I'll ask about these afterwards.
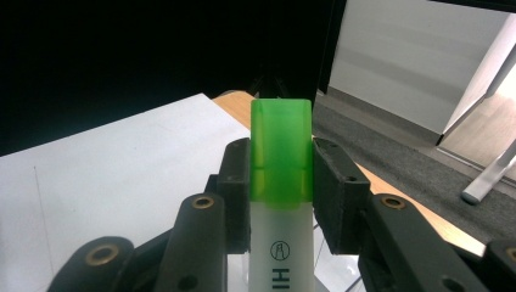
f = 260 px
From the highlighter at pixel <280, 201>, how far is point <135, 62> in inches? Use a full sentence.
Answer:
Taking depth into account, the highlighter at pixel <280, 201> and point <135, 62> are 37.5 in apart.
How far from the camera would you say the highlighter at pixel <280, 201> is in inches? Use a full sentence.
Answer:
From the viewpoint of this photo, the highlighter at pixel <280, 201> is 3.5 in away.
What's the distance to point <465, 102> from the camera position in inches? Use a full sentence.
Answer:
The camera sees point <465, 102> at a depth of 57.5 in.
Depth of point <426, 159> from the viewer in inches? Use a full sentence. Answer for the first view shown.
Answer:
From the look of it, point <426, 159> is 55.1 in from the camera.
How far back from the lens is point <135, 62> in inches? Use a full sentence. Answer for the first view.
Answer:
The picture puts point <135, 62> at a depth of 35.0 in.
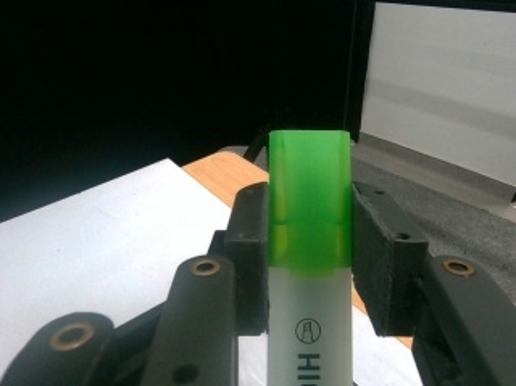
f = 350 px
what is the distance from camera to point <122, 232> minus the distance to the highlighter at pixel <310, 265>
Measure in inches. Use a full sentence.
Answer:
The distance from the camera to point <122, 232> minus the distance to the highlighter at pixel <310, 265> comes out to 11.6 in.
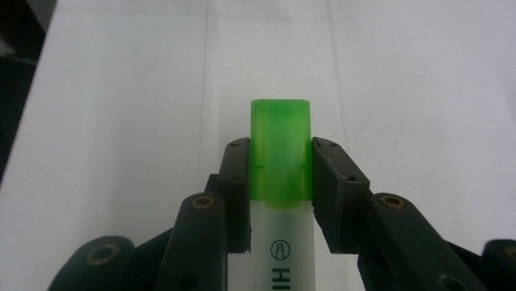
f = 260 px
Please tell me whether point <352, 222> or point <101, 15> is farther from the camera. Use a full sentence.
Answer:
Ranking point <352, 222> and point <101, 15> by depth, the farther comes out as point <101, 15>.
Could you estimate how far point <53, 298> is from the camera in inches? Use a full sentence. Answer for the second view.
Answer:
The range from the camera to point <53, 298> is 12.5 in.
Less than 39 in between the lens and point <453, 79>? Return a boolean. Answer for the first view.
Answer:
False
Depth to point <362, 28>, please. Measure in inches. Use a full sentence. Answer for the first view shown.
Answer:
Point <362, 28> appears at a camera distance of 61.7 in.
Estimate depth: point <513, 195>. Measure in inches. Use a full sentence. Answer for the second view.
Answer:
In camera coordinates, point <513, 195> has a depth of 53.9 in.
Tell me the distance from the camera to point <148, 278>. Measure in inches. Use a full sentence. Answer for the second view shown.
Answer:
Point <148, 278> is at a depth of 12.9 in.
